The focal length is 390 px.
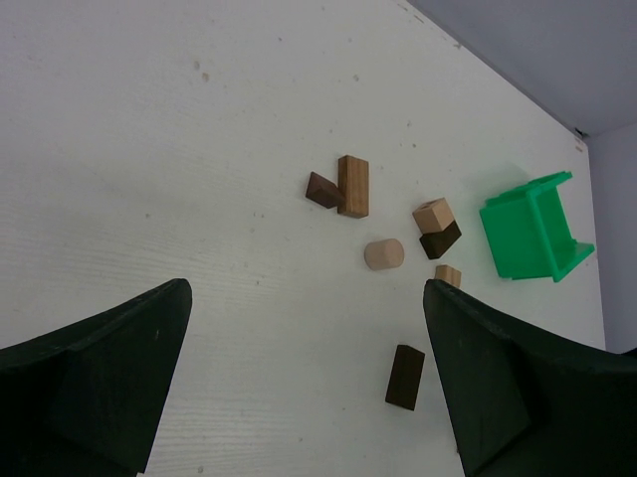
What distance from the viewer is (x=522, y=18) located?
56.4 centimetres

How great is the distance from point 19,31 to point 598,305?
0.906 m

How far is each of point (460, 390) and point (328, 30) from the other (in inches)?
16.46

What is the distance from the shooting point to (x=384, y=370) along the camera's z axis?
1.312 feet

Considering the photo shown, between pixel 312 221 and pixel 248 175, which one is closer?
pixel 248 175

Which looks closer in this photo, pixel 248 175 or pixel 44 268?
pixel 44 268

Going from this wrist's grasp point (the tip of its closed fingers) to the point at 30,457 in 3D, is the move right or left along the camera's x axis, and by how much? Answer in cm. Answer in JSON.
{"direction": "left", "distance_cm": 4.8}

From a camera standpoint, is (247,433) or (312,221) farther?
(312,221)

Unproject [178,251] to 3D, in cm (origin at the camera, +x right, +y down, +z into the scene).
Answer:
(-11.0, 0.8, 29.1)

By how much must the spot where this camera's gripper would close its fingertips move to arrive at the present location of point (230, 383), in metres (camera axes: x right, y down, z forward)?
(-0.065, 0.085, 0.151)

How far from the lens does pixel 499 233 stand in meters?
0.522

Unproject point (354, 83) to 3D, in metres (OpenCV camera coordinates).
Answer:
(0.034, -0.177, 0.433)

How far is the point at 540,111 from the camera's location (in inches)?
28.19

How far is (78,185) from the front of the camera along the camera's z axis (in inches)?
10.20

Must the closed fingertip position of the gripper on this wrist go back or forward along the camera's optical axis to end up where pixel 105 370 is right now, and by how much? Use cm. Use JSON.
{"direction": "back", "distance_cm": 5.4}

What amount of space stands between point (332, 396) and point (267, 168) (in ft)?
0.706

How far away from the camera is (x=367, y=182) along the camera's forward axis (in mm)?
398

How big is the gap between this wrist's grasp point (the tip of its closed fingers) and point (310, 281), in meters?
0.209

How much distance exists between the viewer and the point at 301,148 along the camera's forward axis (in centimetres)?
37.4

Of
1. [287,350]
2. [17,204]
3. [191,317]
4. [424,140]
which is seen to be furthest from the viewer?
[424,140]

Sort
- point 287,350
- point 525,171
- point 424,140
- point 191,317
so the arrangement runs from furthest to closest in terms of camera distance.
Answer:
point 525,171, point 424,140, point 287,350, point 191,317

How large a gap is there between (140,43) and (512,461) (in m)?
0.349

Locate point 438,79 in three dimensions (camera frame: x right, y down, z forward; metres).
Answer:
(0.157, -0.225, 0.532)

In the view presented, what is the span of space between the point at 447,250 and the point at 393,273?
102 millimetres

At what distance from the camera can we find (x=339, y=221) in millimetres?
388

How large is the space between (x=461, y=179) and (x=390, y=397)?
11.89 inches

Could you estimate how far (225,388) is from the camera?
29.6cm
